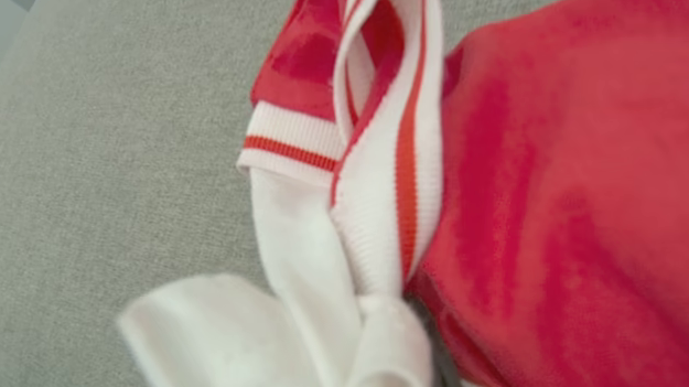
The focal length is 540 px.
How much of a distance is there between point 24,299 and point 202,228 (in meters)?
0.14

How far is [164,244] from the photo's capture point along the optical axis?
0.748 ft

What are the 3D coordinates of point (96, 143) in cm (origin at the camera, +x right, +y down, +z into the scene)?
(-13.3, -2.6, 30.0)

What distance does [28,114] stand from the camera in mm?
387

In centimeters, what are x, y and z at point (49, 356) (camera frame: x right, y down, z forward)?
(-14.0, 7.7, 25.0)

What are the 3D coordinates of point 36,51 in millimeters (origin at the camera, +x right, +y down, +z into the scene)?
(-239, -109, 440)

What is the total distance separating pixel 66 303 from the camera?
0.26m

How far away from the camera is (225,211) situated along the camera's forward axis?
0.21 m

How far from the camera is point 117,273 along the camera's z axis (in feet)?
0.79

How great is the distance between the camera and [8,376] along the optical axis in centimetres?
26.6

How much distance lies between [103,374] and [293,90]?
16.1 centimetres

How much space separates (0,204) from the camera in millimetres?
349

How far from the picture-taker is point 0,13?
929 millimetres

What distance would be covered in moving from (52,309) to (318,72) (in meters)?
0.21

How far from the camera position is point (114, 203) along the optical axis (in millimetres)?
265

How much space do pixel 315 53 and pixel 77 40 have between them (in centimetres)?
32.3
